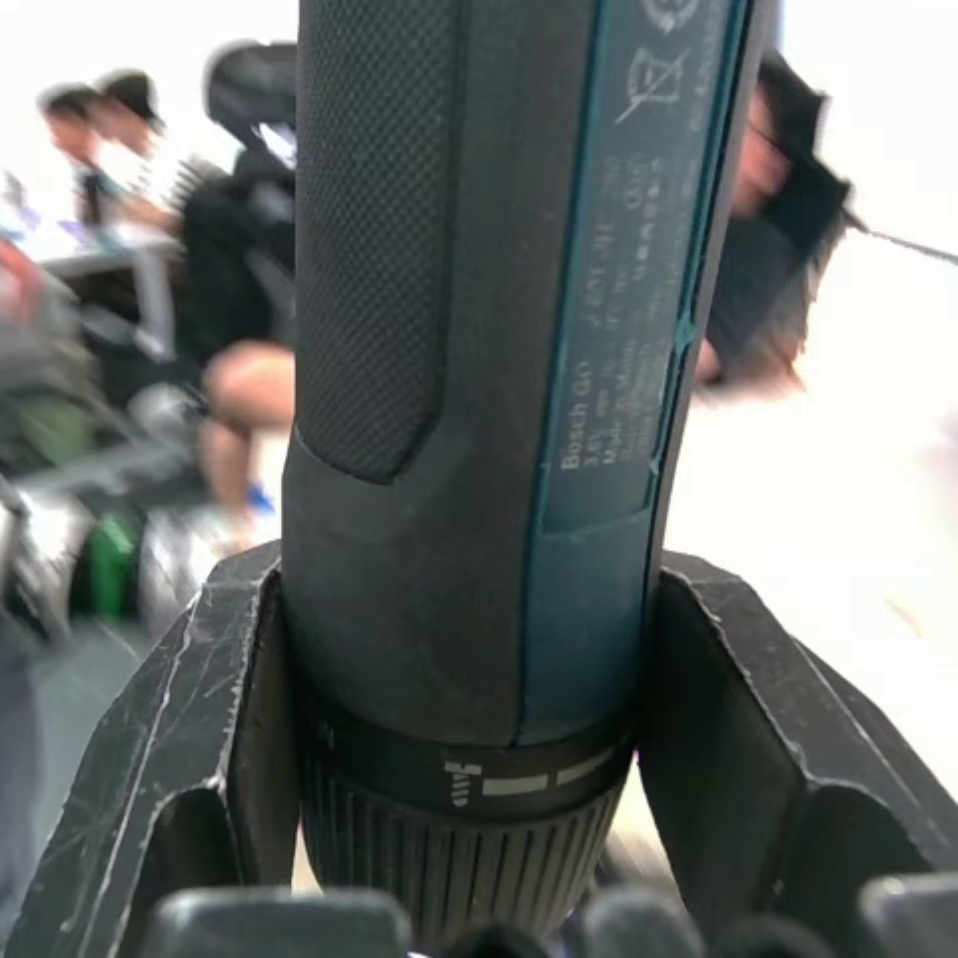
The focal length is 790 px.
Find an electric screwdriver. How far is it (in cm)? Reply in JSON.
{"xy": [519, 160], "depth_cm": 5.4}
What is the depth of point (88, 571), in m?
0.37
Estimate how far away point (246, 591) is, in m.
0.08
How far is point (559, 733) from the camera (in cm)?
7.1
